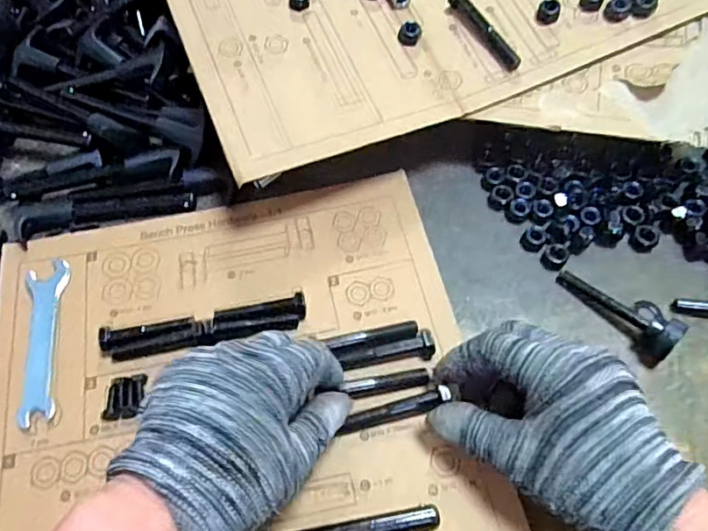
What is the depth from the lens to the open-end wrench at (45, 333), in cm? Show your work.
Edge pixels: (57, 259), (46, 420)
Real size across the view ≈ 10.4 cm
Apparent size = √((57 − 46)² + (420 − 259)²) = 161 px
Focal length ≈ 560 px
Distance = focal length × real size ÷ apparent size = 560 × 10.4 ÷ 161 = 36.2 cm
